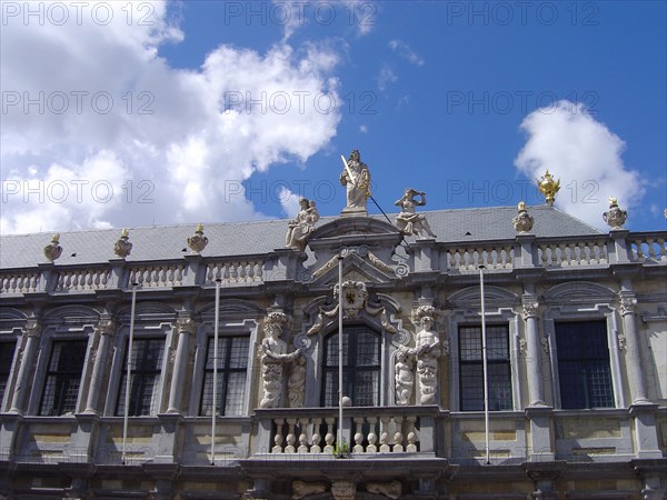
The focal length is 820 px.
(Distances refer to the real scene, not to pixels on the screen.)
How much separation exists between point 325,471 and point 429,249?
19.5 ft

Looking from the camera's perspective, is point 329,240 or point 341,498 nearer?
point 341,498

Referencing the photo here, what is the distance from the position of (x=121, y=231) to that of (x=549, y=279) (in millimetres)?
13742

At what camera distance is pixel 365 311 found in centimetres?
1988

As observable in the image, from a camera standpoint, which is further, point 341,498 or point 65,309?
point 65,309

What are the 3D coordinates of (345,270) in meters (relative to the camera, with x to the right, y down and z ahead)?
(0.29, 0.51, 20.41)

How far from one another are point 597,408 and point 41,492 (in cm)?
1286

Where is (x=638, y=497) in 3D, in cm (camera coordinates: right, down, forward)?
(625, 506, 1684)

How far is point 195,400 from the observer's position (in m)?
19.8

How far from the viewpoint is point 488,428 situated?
1777 centimetres

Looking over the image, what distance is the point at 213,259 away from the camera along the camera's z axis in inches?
839

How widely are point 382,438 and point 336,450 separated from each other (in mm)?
1025

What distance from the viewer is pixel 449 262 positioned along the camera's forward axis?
65.9ft

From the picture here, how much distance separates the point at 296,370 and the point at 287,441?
1.95m

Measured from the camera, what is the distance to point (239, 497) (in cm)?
1834

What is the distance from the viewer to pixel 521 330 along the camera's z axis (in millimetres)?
18844

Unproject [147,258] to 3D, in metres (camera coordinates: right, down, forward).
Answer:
(-5.49, 0.25, 24.25)

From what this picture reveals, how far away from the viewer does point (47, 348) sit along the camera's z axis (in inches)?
838

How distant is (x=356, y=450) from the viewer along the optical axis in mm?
17359

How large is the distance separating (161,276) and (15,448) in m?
5.49
